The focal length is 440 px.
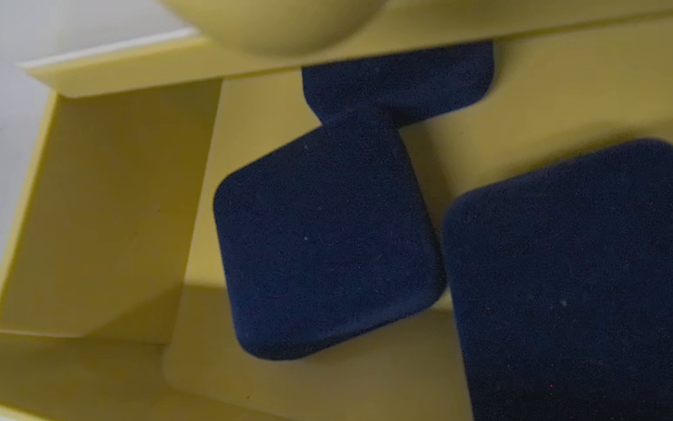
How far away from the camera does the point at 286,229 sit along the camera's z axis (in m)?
0.121

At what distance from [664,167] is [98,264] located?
0.476 feet

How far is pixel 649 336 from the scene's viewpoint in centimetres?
7.7

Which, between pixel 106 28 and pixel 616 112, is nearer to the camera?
pixel 106 28

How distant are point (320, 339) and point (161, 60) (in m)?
0.068

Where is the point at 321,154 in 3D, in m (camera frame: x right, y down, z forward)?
(-0.003, -0.014, 0.124)

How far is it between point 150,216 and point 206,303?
3.3 centimetres

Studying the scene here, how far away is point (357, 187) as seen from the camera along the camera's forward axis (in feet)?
0.384

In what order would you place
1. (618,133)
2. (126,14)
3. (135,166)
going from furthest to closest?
1. (135,166)
2. (618,133)
3. (126,14)

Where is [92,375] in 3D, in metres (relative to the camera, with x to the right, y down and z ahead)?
(-0.068, 0.044, 0.120)

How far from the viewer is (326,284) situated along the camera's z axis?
0.111m

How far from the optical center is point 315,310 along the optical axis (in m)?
0.110

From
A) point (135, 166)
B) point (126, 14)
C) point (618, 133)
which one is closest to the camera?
point (126, 14)

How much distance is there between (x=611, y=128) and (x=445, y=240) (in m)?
0.060

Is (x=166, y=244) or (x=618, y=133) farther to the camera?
(x=166, y=244)

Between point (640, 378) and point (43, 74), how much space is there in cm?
13.9

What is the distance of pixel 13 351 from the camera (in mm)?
111

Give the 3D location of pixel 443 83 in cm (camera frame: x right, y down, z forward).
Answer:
(3.0, -3.2, 12.2)

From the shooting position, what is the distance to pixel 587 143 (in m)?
0.121

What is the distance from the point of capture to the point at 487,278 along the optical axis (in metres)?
0.093

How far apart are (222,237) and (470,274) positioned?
0.232 feet

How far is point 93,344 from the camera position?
0.126 m

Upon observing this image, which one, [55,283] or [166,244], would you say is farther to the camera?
[166,244]
